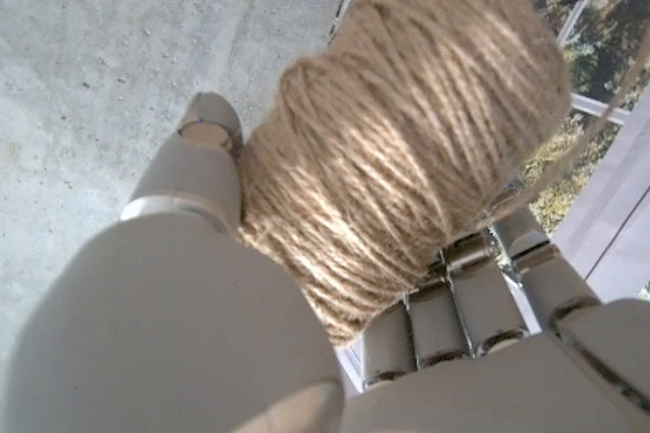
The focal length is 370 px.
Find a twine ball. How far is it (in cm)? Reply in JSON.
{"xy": [402, 126], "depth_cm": 8.6}
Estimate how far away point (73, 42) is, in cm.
64.3
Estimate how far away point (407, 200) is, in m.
0.09
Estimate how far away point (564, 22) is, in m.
0.44
